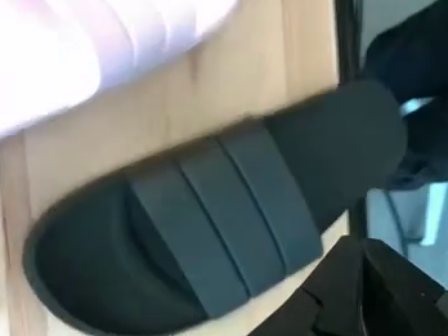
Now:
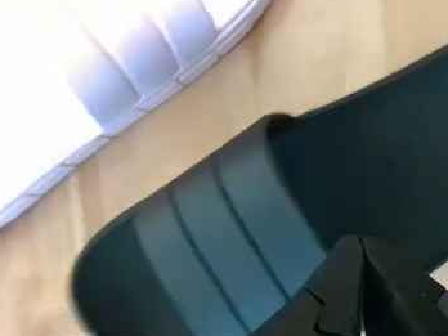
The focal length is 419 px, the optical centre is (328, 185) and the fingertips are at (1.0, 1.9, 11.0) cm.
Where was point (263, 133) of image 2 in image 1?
[262, 123]
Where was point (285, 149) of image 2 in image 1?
[277, 137]
